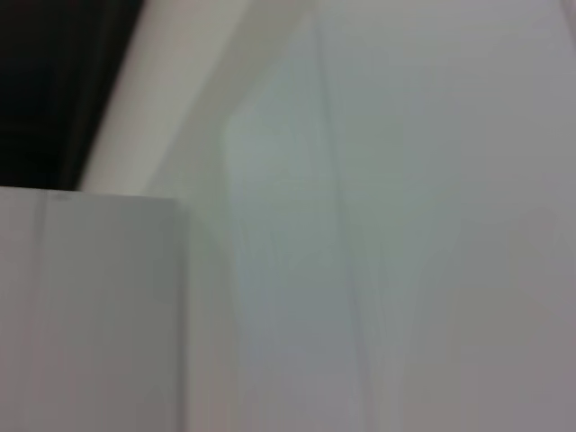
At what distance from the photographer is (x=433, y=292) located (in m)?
0.591

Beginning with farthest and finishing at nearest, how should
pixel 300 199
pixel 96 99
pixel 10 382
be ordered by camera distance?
pixel 96 99 → pixel 10 382 → pixel 300 199

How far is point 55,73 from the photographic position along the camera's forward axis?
2898 mm

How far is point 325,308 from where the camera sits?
2.565ft

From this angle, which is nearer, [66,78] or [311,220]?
[311,220]

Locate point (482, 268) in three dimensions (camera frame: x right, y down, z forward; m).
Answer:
(0.185, 0.049, 0.537)

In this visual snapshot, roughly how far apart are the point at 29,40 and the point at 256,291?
94.12 inches

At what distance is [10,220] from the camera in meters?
1.256

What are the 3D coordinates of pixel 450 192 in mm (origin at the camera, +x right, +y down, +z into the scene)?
(167, -28, 583)

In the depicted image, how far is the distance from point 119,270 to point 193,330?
23.4cm

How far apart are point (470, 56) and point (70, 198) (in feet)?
3.429

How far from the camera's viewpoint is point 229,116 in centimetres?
117.6

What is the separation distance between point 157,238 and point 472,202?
3.203 ft

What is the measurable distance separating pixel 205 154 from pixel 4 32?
2003 millimetres

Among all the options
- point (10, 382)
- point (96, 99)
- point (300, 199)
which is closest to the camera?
point (300, 199)

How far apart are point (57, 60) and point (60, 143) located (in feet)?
1.961

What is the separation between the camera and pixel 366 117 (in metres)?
0.732

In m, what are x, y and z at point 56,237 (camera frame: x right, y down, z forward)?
(-0.555, 0.044, 1.283)

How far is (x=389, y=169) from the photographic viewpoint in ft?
2.223

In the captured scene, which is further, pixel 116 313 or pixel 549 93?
pixel 116 313

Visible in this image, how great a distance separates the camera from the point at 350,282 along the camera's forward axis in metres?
0.730

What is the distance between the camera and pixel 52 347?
121.0cm

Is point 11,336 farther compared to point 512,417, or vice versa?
point 11,336
